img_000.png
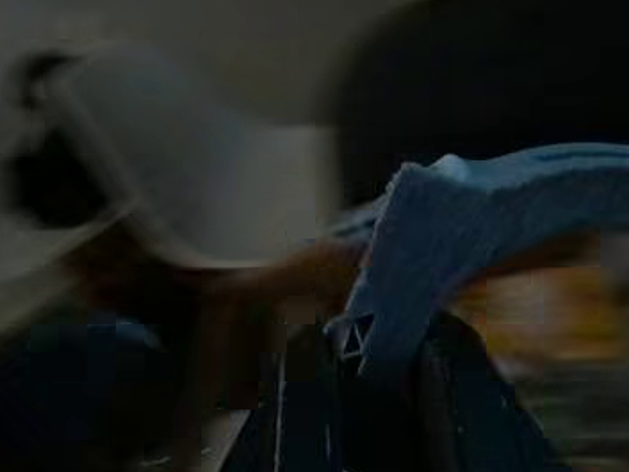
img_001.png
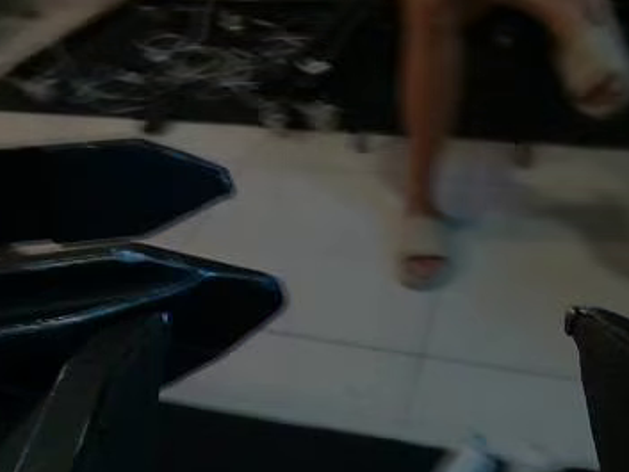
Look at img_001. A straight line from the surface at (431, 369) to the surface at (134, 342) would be 1079 mm long.
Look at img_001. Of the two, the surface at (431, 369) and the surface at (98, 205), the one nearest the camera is the surface at (98, 205).
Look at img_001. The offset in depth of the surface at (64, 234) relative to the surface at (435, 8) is -993 mm.
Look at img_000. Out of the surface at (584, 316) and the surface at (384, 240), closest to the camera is the surface at (384, 240).
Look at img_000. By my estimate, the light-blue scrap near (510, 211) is 90 mm from the camera.
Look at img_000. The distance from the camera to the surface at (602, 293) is 471 mm.
